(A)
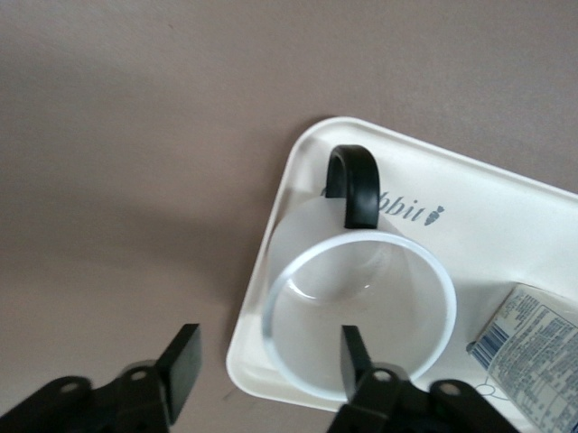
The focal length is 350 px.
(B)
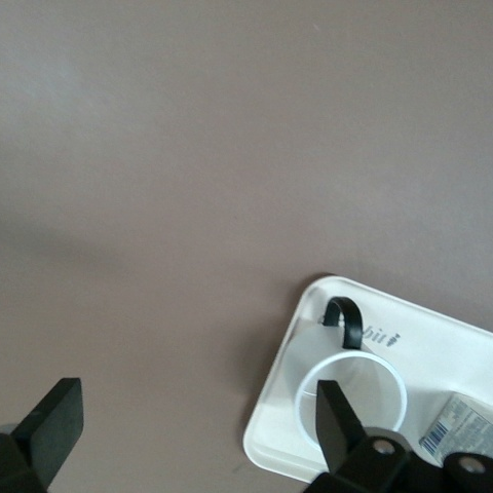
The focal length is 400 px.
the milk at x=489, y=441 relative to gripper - Right: 249 millimetres, then down: 126 millimetres, then forward: 181 millimetres.
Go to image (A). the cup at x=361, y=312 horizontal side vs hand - Right.
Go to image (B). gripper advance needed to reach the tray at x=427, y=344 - 245 millimetres.
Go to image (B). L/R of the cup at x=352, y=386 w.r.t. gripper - Right.
